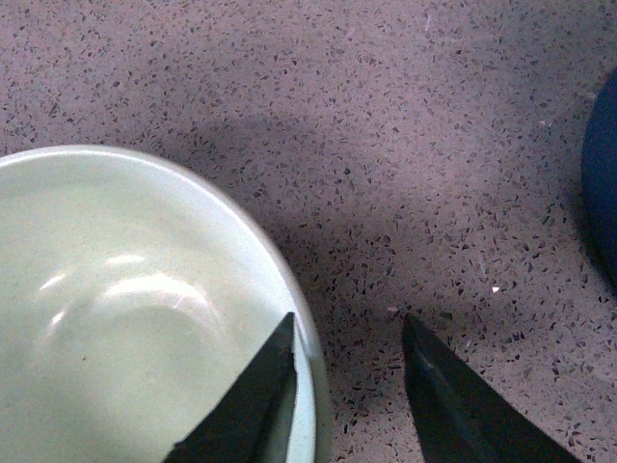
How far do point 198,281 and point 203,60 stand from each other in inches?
3.46

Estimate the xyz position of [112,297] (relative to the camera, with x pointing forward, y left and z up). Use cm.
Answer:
(12.9, 6.7, -2.1)

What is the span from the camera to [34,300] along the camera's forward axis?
122 millimetres

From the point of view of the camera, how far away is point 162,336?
0.418 ft

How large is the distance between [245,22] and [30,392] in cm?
15.4

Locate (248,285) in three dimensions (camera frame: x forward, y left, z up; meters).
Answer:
(0.123, 0.019, -0.016)

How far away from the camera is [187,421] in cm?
12.3

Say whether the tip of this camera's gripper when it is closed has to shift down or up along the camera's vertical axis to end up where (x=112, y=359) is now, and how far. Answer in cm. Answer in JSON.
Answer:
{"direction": "down", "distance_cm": 1.9}

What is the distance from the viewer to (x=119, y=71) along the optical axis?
0.153 meters

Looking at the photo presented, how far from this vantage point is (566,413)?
0.116m

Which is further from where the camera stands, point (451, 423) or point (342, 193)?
point (342, 193)

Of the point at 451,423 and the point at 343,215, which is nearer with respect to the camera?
the point at 451,423

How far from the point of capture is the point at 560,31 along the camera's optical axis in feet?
0.463

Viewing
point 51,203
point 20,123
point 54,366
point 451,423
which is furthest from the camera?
point 20,123

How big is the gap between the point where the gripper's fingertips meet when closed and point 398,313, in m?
0.033

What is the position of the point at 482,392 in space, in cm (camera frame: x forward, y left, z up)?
(7.1, -3.2, -2.9)

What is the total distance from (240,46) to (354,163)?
0.067 m

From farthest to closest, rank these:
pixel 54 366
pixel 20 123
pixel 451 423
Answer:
pixel 20 123, pixel 54 366, pixel 451 423

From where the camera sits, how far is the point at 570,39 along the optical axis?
0.140 metres

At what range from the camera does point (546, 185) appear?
5.13 inches

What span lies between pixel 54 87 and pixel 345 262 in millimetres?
137

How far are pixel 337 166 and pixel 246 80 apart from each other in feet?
0.164

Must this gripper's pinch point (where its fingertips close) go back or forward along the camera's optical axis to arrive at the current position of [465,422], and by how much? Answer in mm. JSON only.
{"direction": "back", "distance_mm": 33}

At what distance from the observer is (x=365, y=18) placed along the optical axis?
5.87 inches

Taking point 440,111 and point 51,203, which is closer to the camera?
point 51,203

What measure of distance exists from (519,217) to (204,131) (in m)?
0.116

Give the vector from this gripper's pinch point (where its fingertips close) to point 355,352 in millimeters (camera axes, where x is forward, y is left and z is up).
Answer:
(24, -7, -15)
